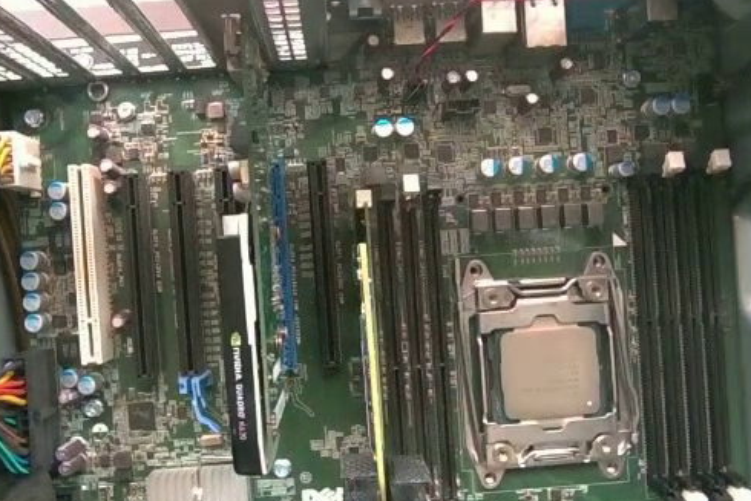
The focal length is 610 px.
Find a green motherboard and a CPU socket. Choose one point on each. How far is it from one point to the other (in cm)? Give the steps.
Green motherboard: at (508, 178), depth ~ 27.4 cm
CPU socket: at (546, 374), depth ~ 26.7 cm
Difference across the image ~ 8.9 cm
Depth difference = 27.4 - 26.7 = 0.7 cm
Distance = sqrt(difference across the image**2 + depth difference**2) = sqrt(8.9**2 + 0.7**2) = 8.9 cm
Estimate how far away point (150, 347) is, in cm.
26.5
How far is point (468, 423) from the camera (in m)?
0.273
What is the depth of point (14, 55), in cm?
23.2
